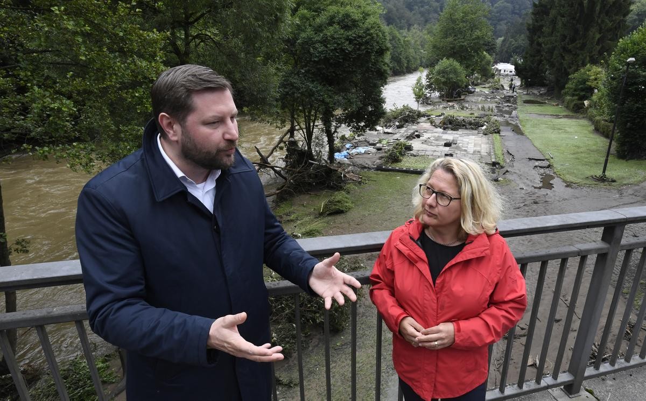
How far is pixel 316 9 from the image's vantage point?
18.7 metres

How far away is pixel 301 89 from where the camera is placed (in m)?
13.9

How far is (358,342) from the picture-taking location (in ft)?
19.4

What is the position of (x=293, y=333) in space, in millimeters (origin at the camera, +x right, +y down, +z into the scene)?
(-431, 1963, 5801)

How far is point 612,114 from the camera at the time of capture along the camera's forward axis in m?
16.8

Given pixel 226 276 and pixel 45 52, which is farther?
pixel 45 52

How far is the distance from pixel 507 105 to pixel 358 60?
92.7 ft

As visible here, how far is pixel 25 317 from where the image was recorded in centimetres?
157

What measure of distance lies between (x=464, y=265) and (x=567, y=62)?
41.0 m

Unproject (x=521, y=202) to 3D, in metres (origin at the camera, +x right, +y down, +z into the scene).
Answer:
(6.43, 0.05, 12.75)

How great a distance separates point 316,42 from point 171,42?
475cm

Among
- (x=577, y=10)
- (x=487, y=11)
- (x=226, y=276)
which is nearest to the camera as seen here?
(x=226, y=276)

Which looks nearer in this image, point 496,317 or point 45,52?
point 496,317

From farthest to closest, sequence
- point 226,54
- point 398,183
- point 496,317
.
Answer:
point 398,183, point 226,54, point 496,317

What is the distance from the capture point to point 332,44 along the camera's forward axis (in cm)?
1363

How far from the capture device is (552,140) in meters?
21.4

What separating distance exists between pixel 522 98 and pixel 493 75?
28684mm

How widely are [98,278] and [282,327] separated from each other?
4.85 meters

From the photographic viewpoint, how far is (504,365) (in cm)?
240

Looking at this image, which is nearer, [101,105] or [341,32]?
[101,105]

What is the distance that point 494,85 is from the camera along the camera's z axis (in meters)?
55.1

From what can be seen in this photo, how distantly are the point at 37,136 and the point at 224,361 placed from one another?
21.1 ft

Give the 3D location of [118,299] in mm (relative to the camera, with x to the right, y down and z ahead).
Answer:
(-642, 309, 1239)
